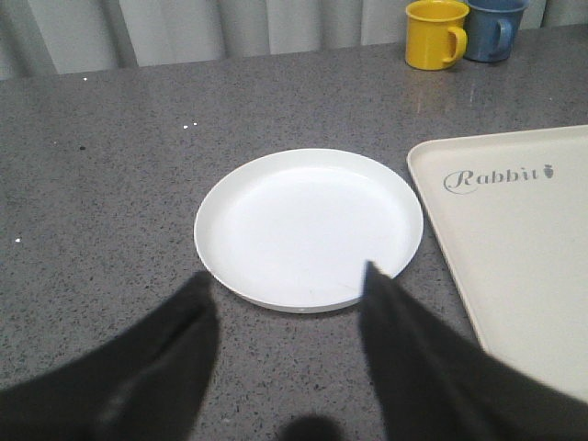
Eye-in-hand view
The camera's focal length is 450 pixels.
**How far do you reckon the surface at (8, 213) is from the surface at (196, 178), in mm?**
Roughly 179 mm.

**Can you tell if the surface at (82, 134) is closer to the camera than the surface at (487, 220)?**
No.

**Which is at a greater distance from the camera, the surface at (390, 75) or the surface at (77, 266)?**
The surface at (390, 75).

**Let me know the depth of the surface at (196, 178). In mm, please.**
Roughly 455 mm.

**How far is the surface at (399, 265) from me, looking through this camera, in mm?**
Roughly 331 mm.

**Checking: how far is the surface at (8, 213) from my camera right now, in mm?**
Roughly 436 mm.

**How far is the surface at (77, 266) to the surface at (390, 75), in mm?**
Roughly 429 mm.

